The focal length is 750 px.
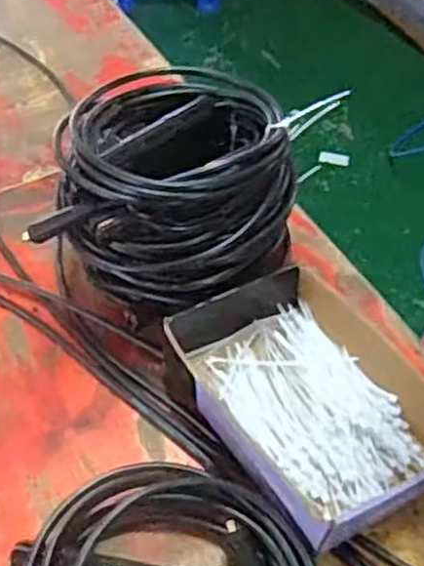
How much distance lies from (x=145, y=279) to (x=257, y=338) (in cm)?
14.0

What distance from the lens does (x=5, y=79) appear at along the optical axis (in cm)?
111.6

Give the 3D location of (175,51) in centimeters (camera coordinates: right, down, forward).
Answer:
(-12.0, -74.0, 239.5)

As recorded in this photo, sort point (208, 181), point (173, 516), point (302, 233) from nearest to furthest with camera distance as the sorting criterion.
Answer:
point (173, 516) → point (208, 181) → point (302, 233)

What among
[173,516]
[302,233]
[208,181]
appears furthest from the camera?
[302,233]

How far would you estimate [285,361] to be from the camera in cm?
76.3

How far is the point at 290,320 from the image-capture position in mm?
796

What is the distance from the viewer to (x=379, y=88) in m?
2.166

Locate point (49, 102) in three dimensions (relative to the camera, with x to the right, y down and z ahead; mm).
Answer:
(-238, -262, 1071)

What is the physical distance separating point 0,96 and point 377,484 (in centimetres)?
77.0

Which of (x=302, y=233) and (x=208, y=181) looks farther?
(x=302, y=233)

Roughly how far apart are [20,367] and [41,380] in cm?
2.9

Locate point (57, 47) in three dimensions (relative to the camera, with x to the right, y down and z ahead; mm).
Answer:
(-243, -370, 1158)

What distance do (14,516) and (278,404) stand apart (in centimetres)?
27.2

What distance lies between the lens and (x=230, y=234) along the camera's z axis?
0.725 metres

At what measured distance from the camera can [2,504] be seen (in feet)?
2.241

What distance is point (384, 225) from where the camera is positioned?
6.601ft

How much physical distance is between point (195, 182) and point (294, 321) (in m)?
0.192

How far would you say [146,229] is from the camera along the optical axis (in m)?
0.703

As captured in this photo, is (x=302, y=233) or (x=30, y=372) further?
(x=302, y=233)

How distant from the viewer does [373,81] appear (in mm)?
2177

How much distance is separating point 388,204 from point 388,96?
327 mm
